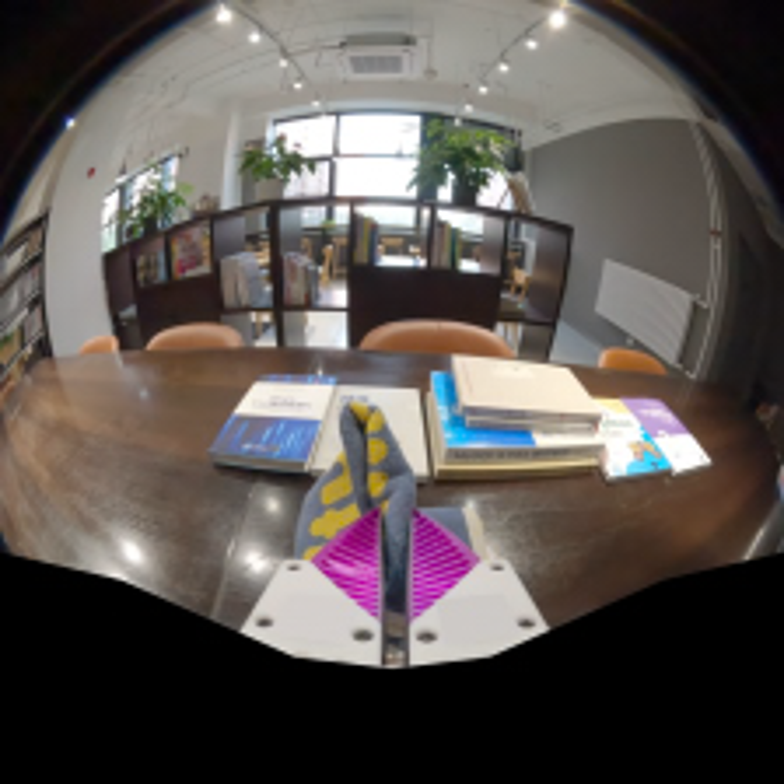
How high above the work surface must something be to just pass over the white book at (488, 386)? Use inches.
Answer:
3.4 inches
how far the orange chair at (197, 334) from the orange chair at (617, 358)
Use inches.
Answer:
51.9 inches
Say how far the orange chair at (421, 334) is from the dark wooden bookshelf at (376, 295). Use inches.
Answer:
27.6 inches
